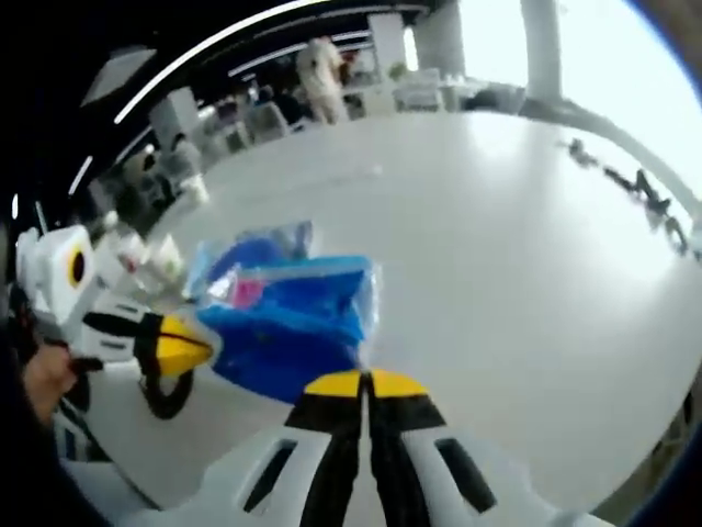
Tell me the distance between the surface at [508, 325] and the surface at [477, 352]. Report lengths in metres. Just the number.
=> 0.044
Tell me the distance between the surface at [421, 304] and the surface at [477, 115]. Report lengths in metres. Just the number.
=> 0.934
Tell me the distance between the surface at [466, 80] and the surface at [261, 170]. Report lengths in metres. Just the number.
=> 3.830
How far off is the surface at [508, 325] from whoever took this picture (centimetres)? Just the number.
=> 18.5
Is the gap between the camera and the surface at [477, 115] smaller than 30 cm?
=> No
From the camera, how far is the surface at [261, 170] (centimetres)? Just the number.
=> 58.3
